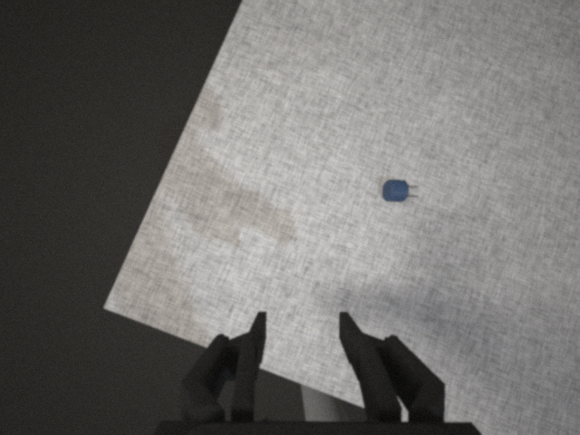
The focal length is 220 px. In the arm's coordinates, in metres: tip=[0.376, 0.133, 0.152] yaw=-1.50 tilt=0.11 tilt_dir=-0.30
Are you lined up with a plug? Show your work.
Plug: pixel (396, 190)
Spot straight below the gripper: (292, 282)
Offset right in the image ~ 0.126 m
Offset up in the image ~ 0.114 m
Image right, in the arm's axes = (cos(yaw), sin(yaw)) = (cos(-1.50), sin(-1.50)) = (0.071, -0.997)
Image up, in the arm's axes = (-sin(yaw), cos(yaw)) = (0.997, 0.071)
Move = offset right * image right + offset up * image up = 0.126 * (0.071, -0.997) + 0.114 * (0.997, 0.071) = (0.123, -0.118) m
Target = tip + move = (0.376, 0.133) + (0.123, -0.118) = (0.499, 0.015) m
Length of the move = sqrt(0.123**2 + (-0.118)**2) = 0.170 m
Lined up (within 0.02 m)? 0.170 >= 0.02, so no
